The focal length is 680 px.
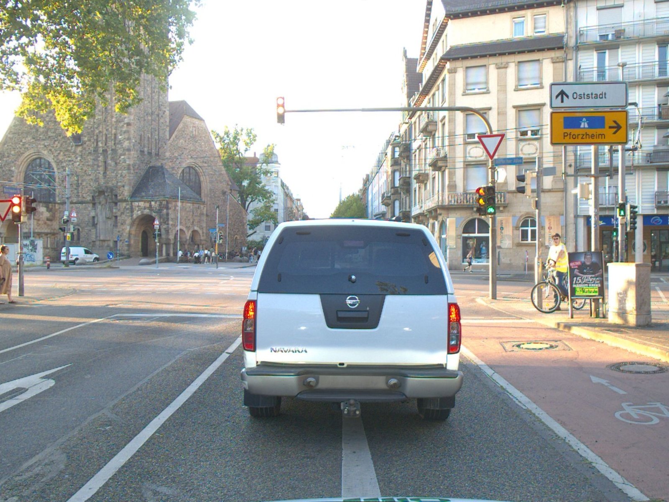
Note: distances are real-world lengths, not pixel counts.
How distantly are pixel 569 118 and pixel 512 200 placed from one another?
37.2 m

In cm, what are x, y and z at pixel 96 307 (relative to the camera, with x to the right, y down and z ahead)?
(-628, 142, 1812)

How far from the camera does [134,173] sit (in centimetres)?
7771

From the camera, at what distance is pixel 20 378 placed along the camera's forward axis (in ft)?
27.0

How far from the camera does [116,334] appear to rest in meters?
12.0

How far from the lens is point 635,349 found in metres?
9.52

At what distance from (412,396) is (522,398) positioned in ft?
7.50

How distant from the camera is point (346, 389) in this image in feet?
17.2

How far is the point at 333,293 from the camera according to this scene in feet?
17.4

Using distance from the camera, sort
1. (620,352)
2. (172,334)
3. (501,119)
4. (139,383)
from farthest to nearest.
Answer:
(501,119) → (172,334) → (620,352) → (139,383)

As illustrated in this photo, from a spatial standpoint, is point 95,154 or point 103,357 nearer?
point 103,357

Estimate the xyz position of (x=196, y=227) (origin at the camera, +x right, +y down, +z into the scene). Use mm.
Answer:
(-16116, -2640, 79499)

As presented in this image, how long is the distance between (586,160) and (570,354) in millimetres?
41332

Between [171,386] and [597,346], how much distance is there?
245 inches

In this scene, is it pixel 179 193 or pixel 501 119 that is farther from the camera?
pixel 179 193

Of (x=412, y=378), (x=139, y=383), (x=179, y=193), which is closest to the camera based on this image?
(x=412, y=378)

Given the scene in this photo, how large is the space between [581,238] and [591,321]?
37.6 meters

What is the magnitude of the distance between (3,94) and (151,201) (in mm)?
50448

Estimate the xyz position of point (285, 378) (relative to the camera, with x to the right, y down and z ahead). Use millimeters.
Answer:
(-368, 918, 5119)

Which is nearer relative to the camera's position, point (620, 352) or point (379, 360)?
point (379, 360)

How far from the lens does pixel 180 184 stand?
260 feet

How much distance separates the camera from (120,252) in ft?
211

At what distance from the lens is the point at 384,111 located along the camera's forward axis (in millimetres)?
20754
